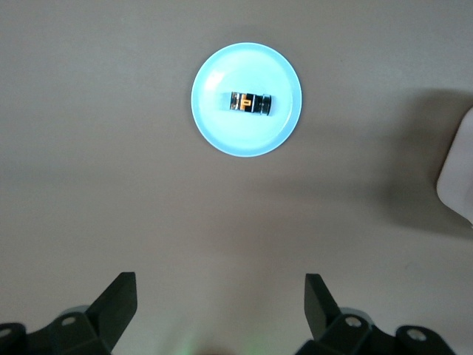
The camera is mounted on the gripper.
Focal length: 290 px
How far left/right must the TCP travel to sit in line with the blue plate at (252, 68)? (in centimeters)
Estimate: 3.2 centimeters to the right.
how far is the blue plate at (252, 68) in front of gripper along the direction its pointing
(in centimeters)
Roughly 33.2 centimeters.
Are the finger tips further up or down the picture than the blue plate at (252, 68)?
In the picture, the finger tips appear further down.
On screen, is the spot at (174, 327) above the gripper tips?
No.
